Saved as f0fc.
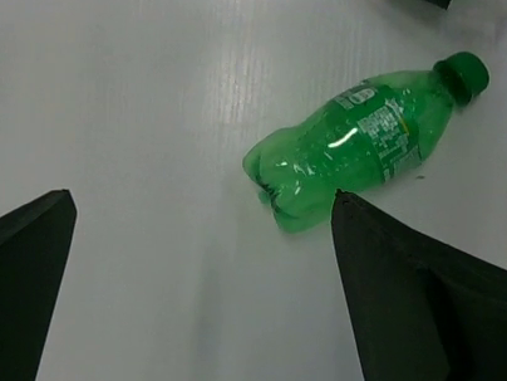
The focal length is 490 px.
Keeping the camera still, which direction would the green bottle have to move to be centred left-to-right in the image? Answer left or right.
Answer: Left.
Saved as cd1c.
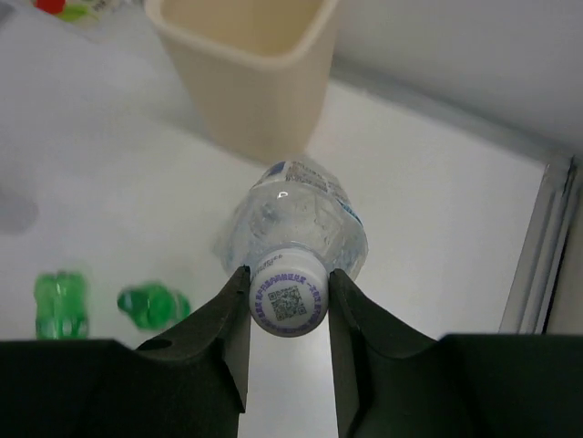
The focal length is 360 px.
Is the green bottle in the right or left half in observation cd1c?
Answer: Left.
